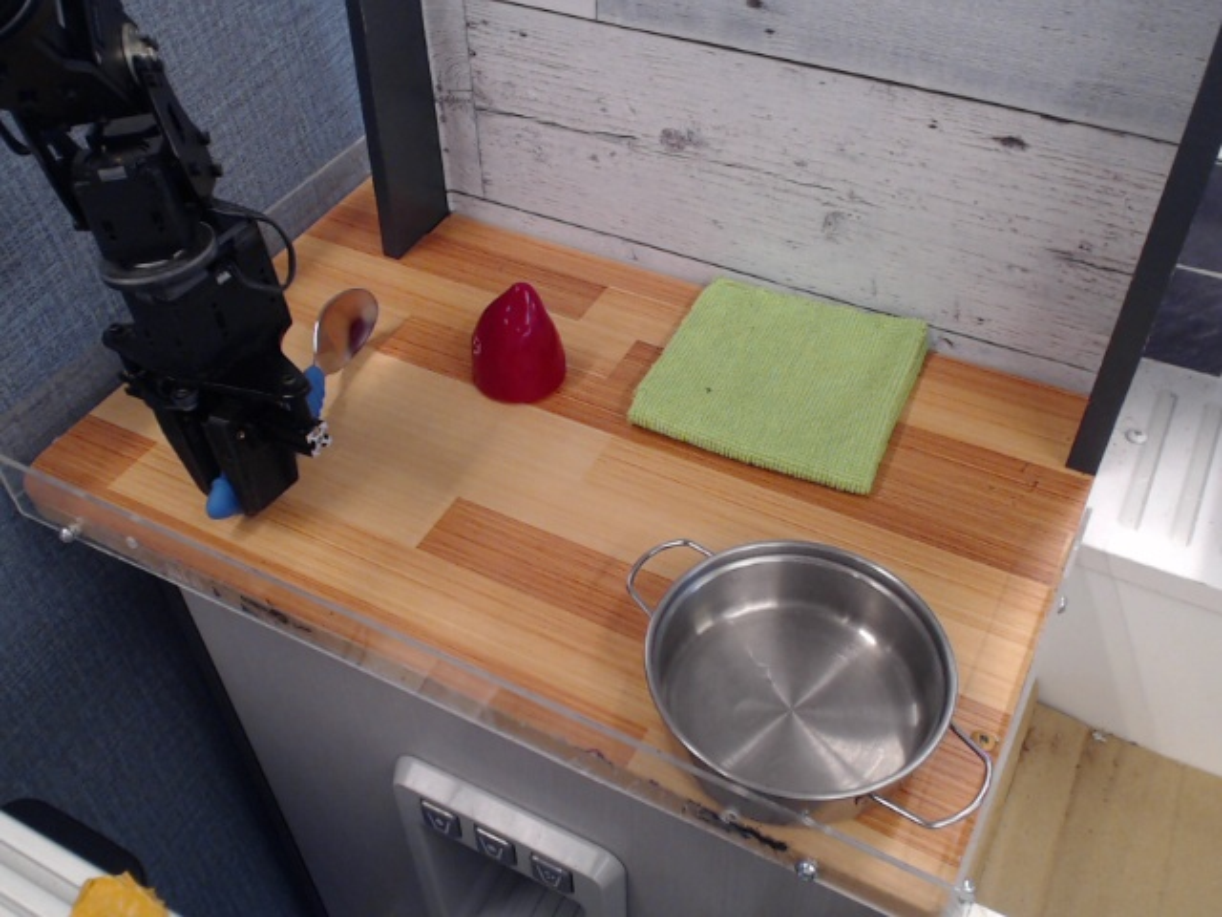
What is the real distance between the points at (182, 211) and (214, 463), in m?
0.111
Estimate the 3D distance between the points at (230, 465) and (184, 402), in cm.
3.2
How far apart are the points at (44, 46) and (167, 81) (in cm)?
7.2
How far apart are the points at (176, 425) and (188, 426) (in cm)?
0.6
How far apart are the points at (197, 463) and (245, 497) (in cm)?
2.7
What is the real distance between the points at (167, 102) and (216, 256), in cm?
5.7
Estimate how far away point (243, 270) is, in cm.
42.0
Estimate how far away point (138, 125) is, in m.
0.404
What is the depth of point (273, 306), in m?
0.437
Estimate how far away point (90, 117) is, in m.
0.358
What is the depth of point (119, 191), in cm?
37.8
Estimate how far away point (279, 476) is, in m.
0.460
